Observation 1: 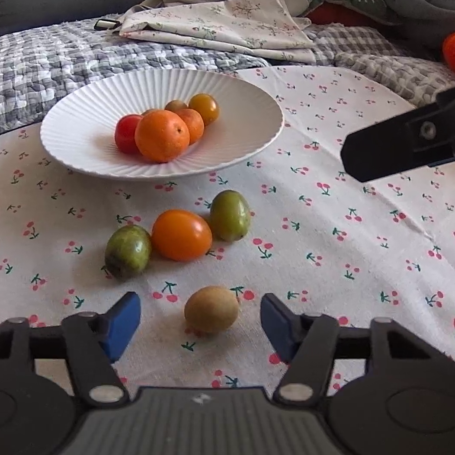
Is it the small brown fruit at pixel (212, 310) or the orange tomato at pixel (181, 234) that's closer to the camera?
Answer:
The small brown fruit
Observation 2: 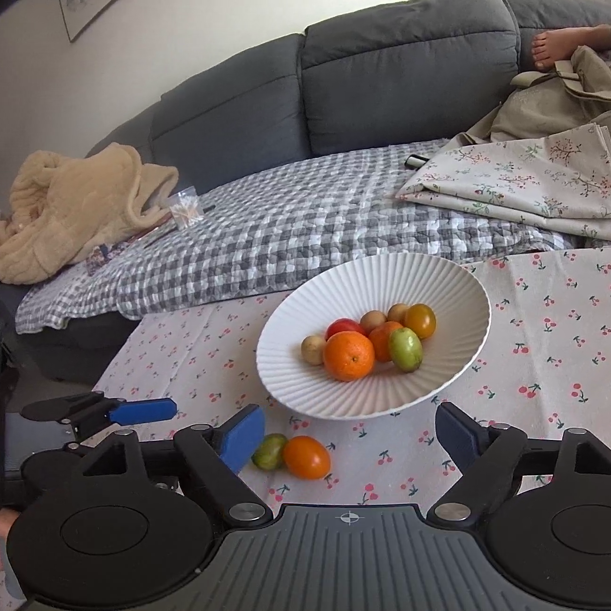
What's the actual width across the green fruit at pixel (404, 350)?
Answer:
1.0in
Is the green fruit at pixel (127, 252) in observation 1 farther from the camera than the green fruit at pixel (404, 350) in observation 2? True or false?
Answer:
False
